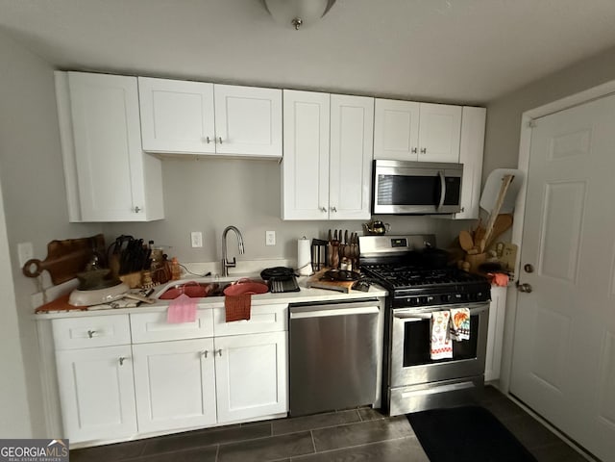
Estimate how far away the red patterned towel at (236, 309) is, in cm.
156.3
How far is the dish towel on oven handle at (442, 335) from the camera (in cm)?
176.5
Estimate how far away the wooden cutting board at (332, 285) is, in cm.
179.6
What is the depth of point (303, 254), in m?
2.170
